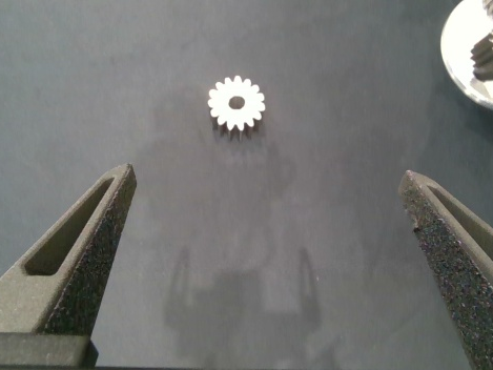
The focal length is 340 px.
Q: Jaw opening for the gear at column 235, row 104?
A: 48 millimeters
